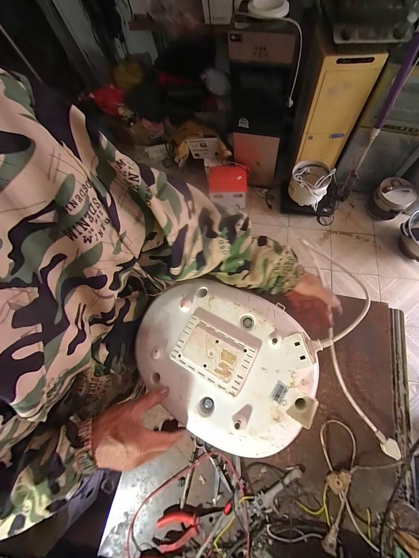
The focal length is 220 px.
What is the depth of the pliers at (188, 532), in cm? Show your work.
Opposite edges: (160, 552), (222, 507)
True span across the line of sight ≈ 15.4 cm
Span in the image = √((222 − 160)² + (552 − 507)²) = 77 px
Distance = focal length × true span / span in the image = 220 × 15.4 / 77 = 44.0 cm
